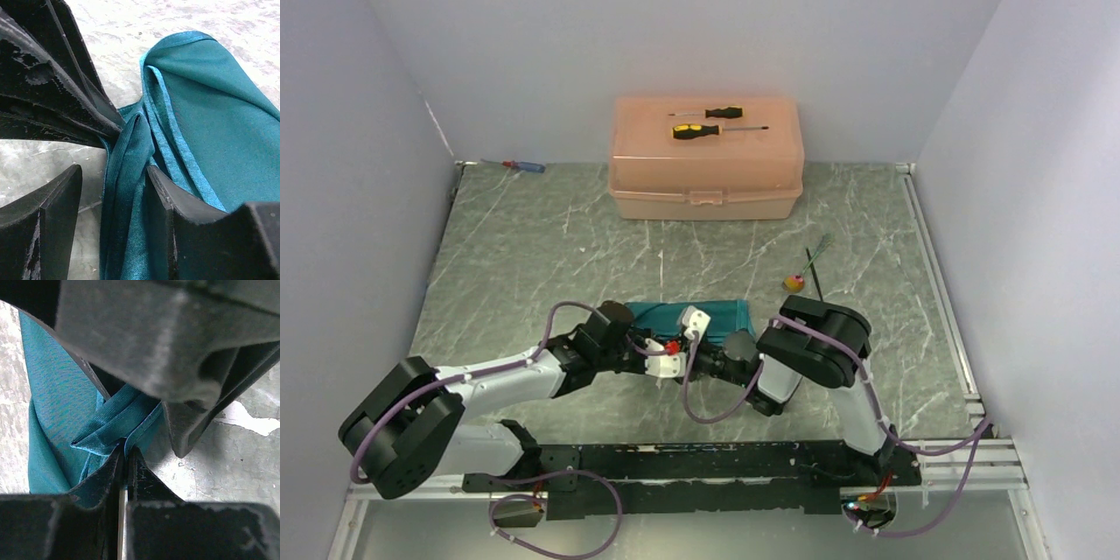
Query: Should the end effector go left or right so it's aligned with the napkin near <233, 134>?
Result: right
